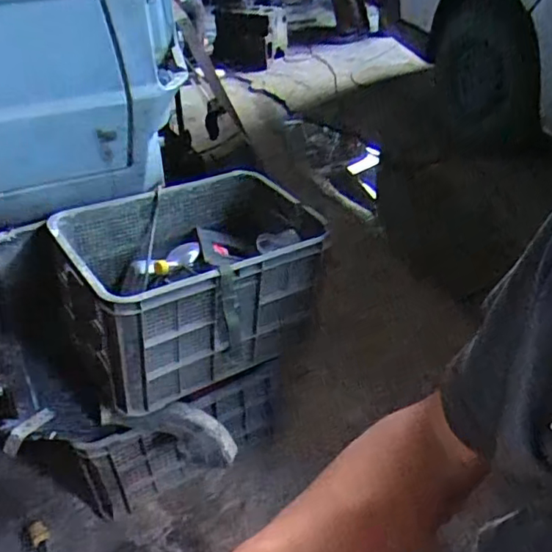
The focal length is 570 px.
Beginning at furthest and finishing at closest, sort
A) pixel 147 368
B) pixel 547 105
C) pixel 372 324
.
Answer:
pixel 547 105, pixel 372 324, pixel 147 368

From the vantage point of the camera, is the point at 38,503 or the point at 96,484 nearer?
the point at 96,484

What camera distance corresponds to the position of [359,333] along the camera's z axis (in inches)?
77.25

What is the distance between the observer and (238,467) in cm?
152.2

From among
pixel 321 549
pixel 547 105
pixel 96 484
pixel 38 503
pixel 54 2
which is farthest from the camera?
pixel 547 105

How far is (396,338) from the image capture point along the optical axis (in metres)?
1.96

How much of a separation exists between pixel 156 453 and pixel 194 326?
0.40 metres

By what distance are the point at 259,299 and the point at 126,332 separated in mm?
300

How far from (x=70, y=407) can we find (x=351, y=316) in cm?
102.5

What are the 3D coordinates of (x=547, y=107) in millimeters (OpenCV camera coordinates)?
(1171, -725, 2466)

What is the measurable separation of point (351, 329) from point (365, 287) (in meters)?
0.21

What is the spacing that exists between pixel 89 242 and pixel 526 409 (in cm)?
121.4

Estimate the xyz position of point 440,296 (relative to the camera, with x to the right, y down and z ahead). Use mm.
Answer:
(636, 78, 2210)

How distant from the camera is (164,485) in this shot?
144.7cm

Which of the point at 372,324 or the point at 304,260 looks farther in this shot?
the point at 372,324

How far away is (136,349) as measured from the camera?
111.1 cm

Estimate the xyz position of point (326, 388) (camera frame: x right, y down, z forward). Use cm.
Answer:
(15.5, 34.7, 176.3)

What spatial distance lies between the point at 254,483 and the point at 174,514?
22.0cm

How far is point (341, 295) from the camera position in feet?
6.63

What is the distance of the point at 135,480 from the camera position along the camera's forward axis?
1.39 m

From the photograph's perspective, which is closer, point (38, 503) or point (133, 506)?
point (133, 506)

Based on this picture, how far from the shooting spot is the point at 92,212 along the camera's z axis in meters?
1.32

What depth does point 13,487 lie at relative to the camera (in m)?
1.60
